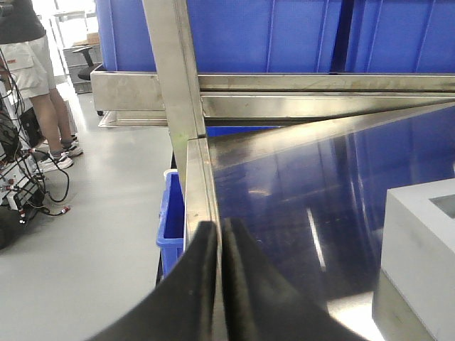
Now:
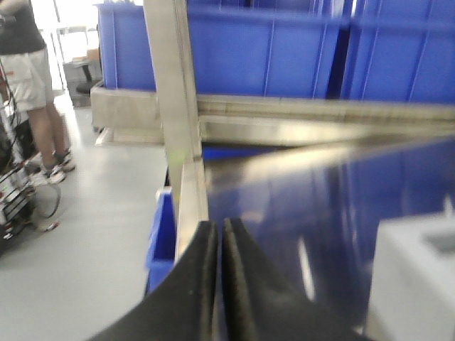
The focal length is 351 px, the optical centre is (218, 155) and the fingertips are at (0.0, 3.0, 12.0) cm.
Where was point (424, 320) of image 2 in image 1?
[436, 282]
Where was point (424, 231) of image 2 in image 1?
[434, 194]
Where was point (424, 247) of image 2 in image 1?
[434, 210]
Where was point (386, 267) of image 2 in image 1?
[396, 232]
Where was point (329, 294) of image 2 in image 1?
[340, 261]
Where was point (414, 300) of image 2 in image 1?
[425, 262]
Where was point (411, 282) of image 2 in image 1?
[422, 244]
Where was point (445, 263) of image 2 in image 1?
out of view
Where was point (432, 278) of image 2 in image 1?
[444, 240]
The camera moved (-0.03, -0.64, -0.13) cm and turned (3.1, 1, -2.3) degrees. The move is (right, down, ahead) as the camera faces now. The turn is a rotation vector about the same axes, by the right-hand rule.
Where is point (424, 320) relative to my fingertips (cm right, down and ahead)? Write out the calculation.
Same point in image 1: (436, 282)
Lens distortion: small
Without the rotation = (436, 282) rotated by (-3.1, -1, 2.3) degrees = (427, 311)
Parallax in y = 311 - 320 = -9 px, too small to triangulate
Estimated depth ≈ 23.0 cm
Right of the camera = (x - centre x) * depth / focal length = (424 - 218) * 23.0 / 351 = 13.5 cm
Down from the camera = (y - centre y) * depth / focal length = (320 - 155) * 23.0 / 351 = 10.8 cm
From the fingertips = (right, down, depth) - fingertips = (13.5, 10.8, 23.0) - (0.0, 3.0, 12.0) = (13.5, 7.8, 11.0) cm
Between the fingers? no
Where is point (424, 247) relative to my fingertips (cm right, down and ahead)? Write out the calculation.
Same point in image 1: (434, 210)
Lens distortion: small, but the point shifts too little to triangulate reliably
Estimated depth ≈ 24.9 cm
Right of the camera = (x - centre x) * depth / focal length = (424 - 218) * 24.9 / 351 = 14.6 cm
Down from the camera = (y - centre y) * depth / focal length = (247 - 155) * 24.9 / 351 = 6.5 cm
From the fingertips = (right, down, depth) - fingertips = (14.6, 6.5, 24.9) - (0.0, 3.0, 12.0) = (14.6, 3.5, 12.9) cm
Between the fingers? no
